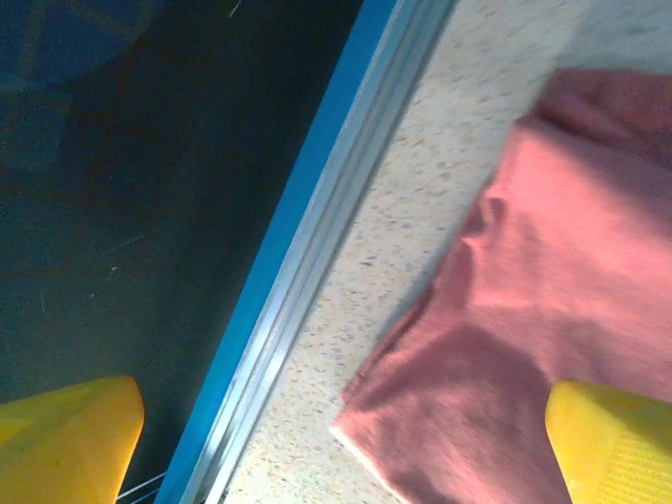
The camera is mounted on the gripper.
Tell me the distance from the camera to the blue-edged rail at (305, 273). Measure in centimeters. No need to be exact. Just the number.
28

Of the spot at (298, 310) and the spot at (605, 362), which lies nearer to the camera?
spot at (605, 362)

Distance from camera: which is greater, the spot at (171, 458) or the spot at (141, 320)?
spot at (171, 458)

